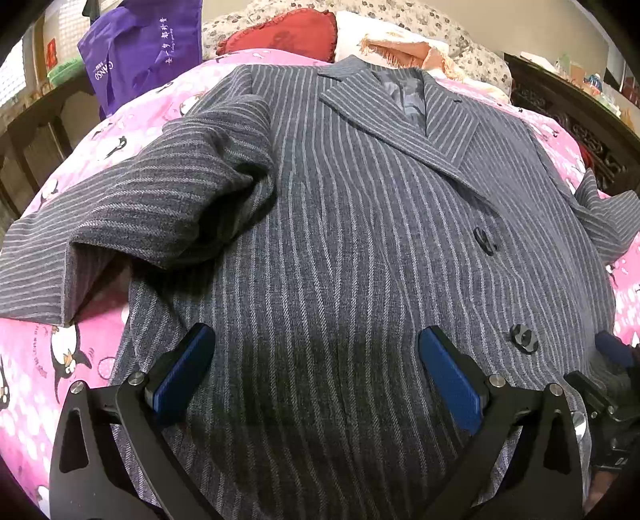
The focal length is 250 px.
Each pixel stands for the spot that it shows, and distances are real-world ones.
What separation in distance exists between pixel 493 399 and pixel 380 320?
0.059 metres

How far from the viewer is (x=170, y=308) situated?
0.098 meters

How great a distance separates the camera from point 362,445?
7.5cm

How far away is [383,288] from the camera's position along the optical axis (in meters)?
0.108

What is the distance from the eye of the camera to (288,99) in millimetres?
207

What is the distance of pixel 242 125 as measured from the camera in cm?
12.2

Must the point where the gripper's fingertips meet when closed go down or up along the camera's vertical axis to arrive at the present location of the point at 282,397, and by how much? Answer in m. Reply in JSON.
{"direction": "down", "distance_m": 0.019}

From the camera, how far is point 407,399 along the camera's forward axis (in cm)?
8.5

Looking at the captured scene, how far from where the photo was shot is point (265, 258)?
0.119 meters

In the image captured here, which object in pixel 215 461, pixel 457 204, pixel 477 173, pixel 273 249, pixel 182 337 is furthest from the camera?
pixel 477 173

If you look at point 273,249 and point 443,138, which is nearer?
point 273,249

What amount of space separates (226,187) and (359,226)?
6.9 centimetres

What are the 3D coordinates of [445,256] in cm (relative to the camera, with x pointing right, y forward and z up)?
(7.0, 12.0, 0.3)

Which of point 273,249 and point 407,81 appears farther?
point 407,81

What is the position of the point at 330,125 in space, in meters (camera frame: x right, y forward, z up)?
(0.013, 0.195, 0.121)

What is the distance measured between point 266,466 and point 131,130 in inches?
13.64

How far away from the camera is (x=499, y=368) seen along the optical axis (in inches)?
3.19

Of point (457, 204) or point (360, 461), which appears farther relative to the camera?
point (457, 204)

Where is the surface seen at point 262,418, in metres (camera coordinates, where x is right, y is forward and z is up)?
(-0.021, 0.080, -0.062)

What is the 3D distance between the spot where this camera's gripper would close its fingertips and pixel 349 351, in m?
0.037

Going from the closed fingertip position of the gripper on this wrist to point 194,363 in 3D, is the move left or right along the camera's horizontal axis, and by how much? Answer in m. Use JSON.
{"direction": "left", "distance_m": 0.047}

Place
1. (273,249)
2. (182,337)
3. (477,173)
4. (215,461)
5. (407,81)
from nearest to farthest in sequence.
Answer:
(215,461)
(182,337)
(273,249)
(477,173)
(407,81)

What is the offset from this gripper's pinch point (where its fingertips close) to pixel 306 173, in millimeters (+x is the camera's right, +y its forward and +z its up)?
(-6, 24, 92)

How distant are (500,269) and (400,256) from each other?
70mm

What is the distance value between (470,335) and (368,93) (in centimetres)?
23.8

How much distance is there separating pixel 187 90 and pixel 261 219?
269 millimetres

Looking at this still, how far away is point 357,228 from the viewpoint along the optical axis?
0.412 feet
